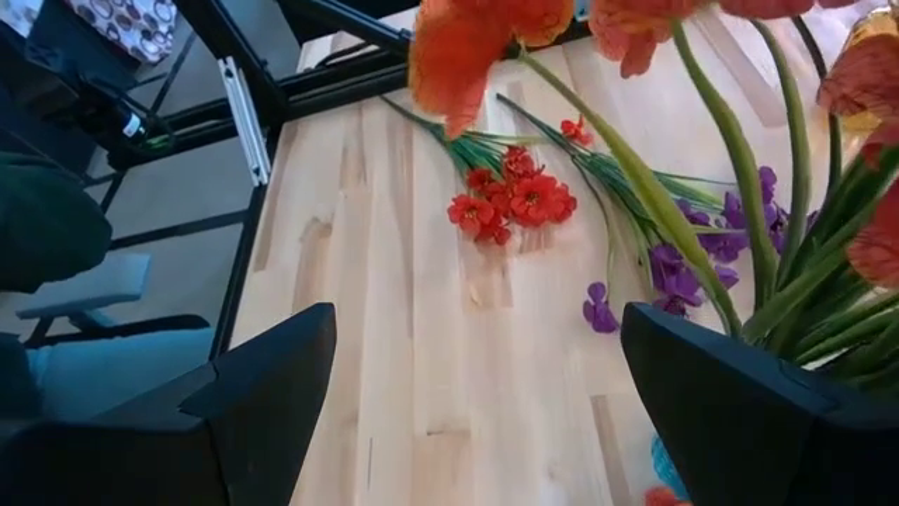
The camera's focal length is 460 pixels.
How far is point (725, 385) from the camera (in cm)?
7.4
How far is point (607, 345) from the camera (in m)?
0.337
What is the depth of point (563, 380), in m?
0.332
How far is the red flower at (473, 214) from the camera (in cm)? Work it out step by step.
Actual size ≈ 3.7 cm
Edges: (453, 199), (488, 226)
Size in pixels = √((488 − 453)² + (226 − 199)²) = 44 px
Depth = focal length × actual size / size in pixels = 460 × 3.7 / 44 = 38.7 cm
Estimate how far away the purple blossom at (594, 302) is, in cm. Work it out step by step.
Actual size ≈ 3.7 cm
Edges: (589, 286), (605, 332)
Size in pixels = √((605 − 589)² + (332 − 286)²) = 49 px
Depth = focal length × actual size / size in pixels = 460 × 3.7 / 49 = 34.7 cm
